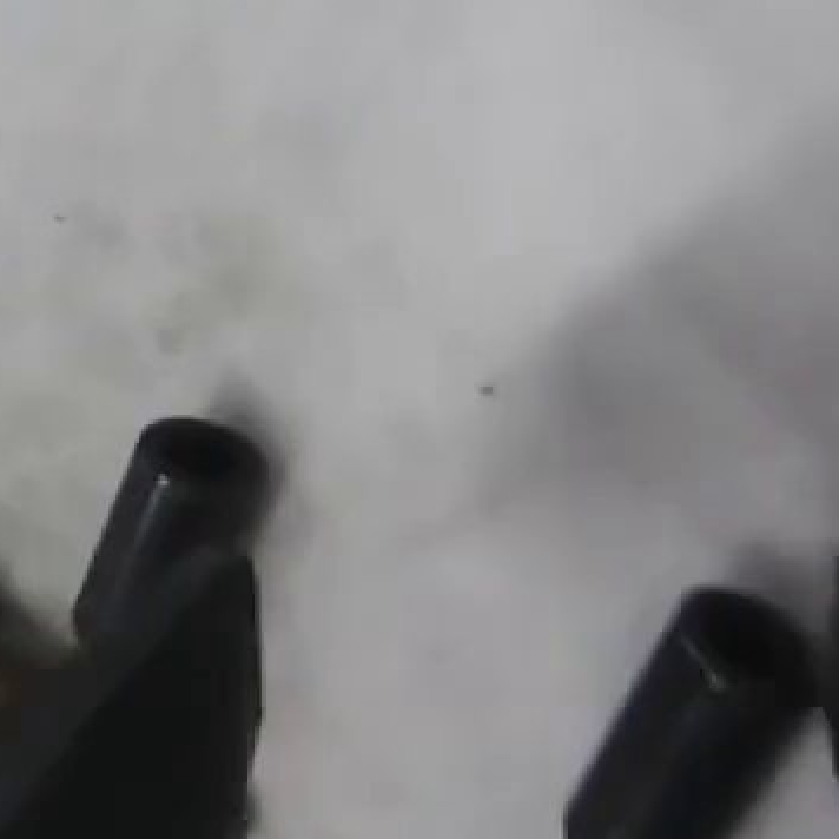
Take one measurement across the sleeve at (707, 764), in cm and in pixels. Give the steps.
Actual span ≈ 1.8 cm
Opposite edges: (620, 712), (759, 795)
Apparent span = √((759 − 620)² + (795 − 712)²) = 162 px
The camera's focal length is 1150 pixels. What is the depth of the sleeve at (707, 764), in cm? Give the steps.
Distance from the camera = focal length × actual span ÷ apparent span = 1150 × 1.8 ÷ 162 = 12.8 cm
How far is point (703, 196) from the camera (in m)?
0.136
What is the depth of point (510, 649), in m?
0.156
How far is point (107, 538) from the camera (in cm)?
17.4
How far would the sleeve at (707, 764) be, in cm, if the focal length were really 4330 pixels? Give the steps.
Distance from the camera = focal length × actual span ÷ apparent span = 4330 × 1.8 ÷ 162 = 48.1 cm
